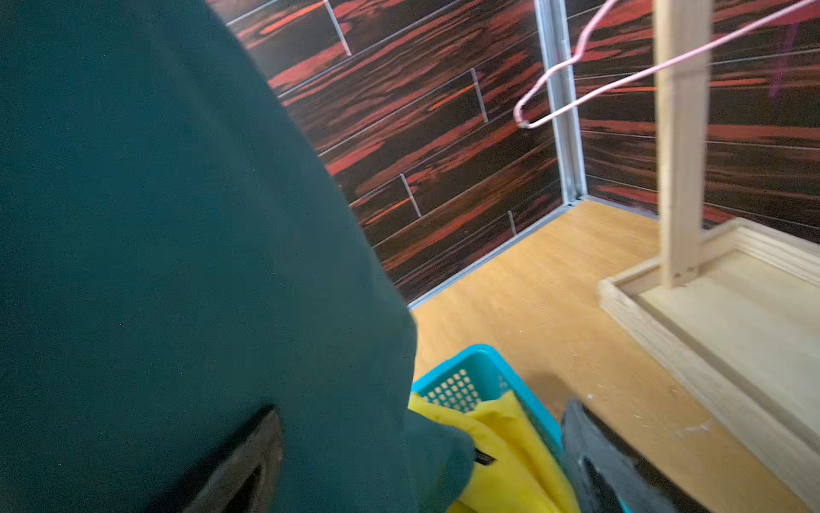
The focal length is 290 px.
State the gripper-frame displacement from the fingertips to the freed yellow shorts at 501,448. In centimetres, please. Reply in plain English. Relative to the gripper's fingertips, the freed yellow shorts at 501,448 is positioned 8.3 centimetres to the right, 19.8 centimetres down and 11.2 centimetres forward.
